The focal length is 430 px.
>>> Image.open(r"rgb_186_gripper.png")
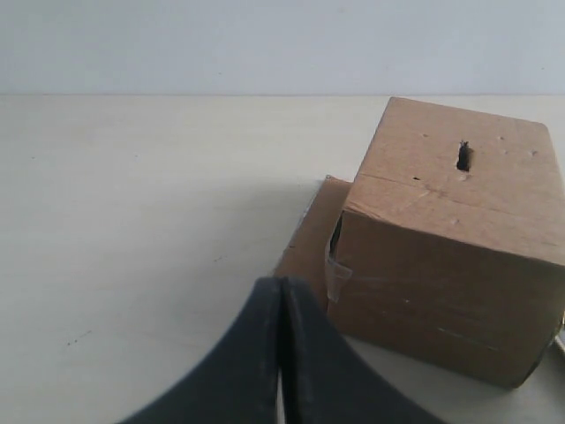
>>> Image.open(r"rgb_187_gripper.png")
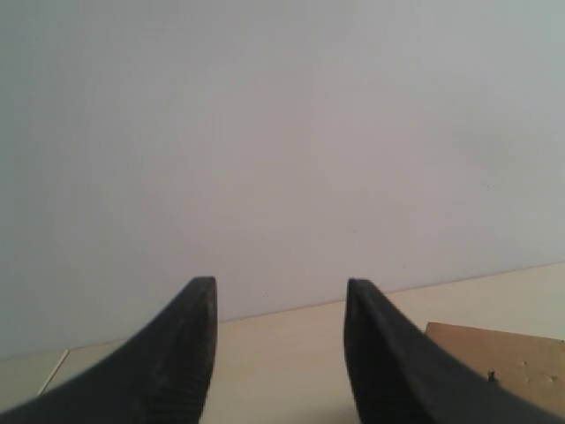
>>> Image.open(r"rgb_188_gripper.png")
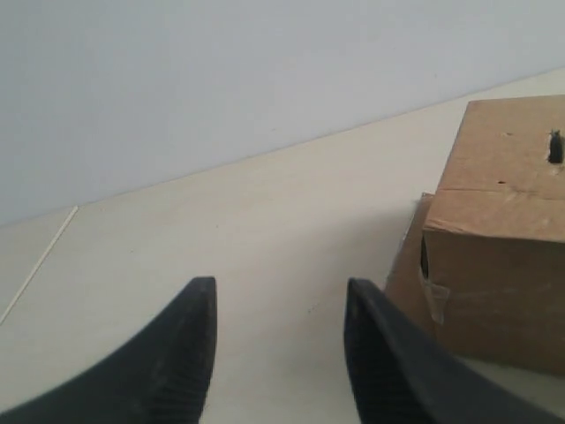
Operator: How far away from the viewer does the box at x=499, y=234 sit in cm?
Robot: 23.2 cm.
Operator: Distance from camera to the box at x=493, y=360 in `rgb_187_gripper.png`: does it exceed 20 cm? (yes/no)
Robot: Yes.
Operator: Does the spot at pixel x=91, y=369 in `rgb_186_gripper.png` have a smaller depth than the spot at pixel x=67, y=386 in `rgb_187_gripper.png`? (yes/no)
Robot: No.
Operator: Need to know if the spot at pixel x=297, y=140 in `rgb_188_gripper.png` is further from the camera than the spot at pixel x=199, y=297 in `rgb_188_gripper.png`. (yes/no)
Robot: Yes.
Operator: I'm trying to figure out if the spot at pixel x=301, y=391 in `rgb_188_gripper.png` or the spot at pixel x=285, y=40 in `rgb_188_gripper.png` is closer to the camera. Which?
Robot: The spot at pixel x=301, y=391 in `rgb_188_gripper.png`.
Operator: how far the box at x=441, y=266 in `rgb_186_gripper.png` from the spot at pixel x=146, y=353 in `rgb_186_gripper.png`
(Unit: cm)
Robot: 20.1 cm.
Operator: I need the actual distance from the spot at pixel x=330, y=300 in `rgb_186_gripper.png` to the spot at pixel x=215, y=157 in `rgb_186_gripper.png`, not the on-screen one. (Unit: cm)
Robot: 27.0 cm.
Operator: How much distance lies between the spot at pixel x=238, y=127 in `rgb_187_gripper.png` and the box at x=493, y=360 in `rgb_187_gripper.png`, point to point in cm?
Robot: 43.6 cm.
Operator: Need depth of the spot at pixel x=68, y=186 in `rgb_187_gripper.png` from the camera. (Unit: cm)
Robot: 66.0 cm.
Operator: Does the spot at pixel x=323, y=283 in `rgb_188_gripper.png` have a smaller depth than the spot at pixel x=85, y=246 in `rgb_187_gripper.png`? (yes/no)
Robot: Yes.
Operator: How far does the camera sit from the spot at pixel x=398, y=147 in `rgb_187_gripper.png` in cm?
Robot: 68.3 cm.
